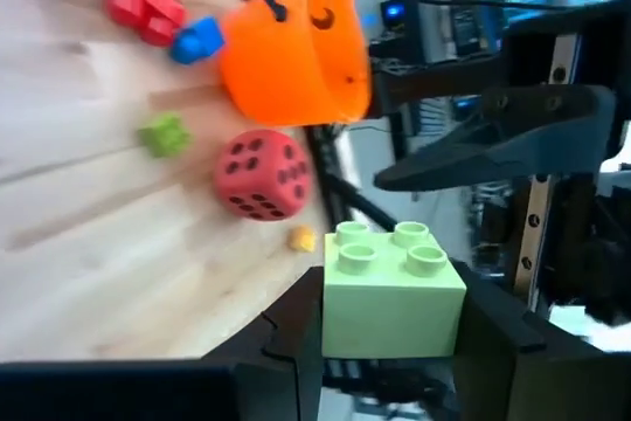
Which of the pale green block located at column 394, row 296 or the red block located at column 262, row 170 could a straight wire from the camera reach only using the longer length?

The red block.

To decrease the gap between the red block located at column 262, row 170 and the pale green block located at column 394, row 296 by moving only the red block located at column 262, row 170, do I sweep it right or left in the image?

Right.

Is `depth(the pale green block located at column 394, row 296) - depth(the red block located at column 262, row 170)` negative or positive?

Negative.

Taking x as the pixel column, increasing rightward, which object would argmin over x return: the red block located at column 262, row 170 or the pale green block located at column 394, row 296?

The red block.

